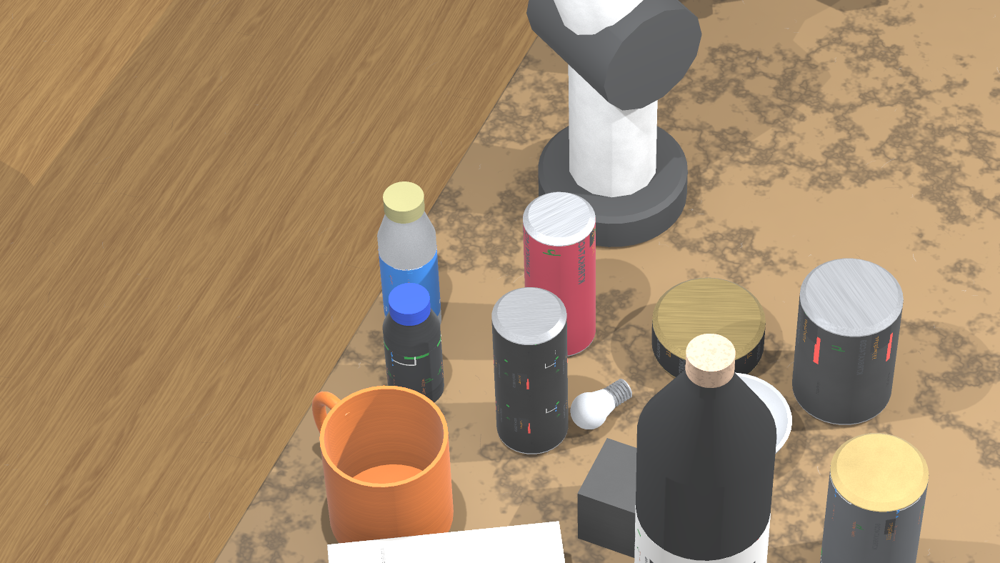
How far is the mug at pixel [384, 454] from me, looking through this camera? A rough figure will do.
=> about 2.0 metres
Is the spot at [359, 311] farther from the camera than the bottle at pixel [413, 342], or is it the other way around?
=> the spot at [359, 311]
What depth would a depth sensor at the camera report for the can at pixel [874, 501]? A rough figure will do.
=> about 1.8 metres
dist the bottle at pixel [413, 342] to the can at pixel [874, 501]? A rough figure will do.
=> about 0.4 metres
